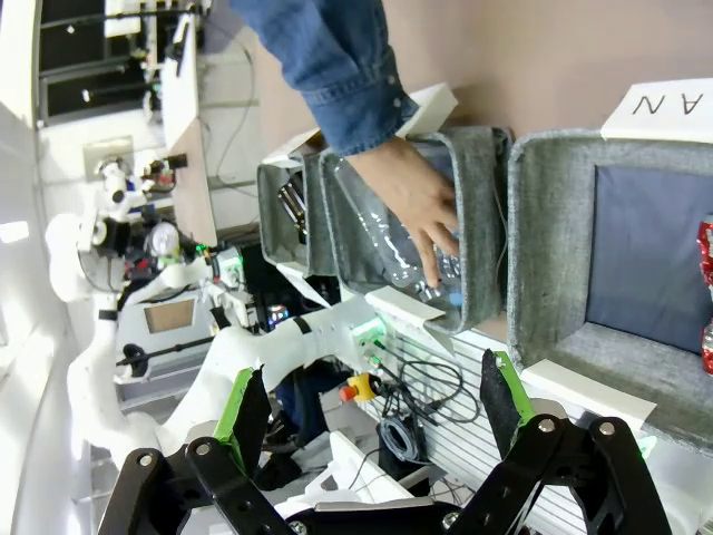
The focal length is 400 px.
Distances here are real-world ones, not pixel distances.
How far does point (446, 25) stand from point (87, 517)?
3906mm

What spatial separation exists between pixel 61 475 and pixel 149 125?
15.280 feet

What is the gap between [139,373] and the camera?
1.53 m

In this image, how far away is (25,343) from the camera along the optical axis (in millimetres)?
2826

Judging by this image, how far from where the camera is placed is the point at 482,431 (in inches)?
30.40

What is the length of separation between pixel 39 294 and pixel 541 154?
502.4 centimetres

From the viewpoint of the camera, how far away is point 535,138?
29.1 centimetres

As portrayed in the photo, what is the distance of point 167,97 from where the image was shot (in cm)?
224.8

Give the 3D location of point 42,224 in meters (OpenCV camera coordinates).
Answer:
(-4.151, -0.679, 4.248)

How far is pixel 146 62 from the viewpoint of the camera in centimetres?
421.9

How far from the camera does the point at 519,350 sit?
36.4cm

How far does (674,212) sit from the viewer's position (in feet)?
0.90

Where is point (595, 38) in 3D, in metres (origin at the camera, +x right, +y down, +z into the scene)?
(0.229, -0.226, 0.293)

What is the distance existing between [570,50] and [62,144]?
6.14 meters

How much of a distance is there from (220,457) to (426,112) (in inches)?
16.56

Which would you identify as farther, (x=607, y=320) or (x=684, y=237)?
(x=607, y=320)

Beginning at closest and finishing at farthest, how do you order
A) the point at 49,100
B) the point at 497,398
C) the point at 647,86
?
the point at 497,398, the point at 647,86, the point at 49,100

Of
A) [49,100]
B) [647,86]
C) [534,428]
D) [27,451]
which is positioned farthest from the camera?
[49,100]

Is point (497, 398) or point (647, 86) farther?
point (647, 86)

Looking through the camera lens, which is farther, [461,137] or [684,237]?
[461,137]

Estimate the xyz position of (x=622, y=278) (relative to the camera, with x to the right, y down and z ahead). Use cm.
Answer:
(25.7, 0.2, 33.4)

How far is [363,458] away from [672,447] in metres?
0.82

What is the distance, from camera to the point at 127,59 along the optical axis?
4.50m
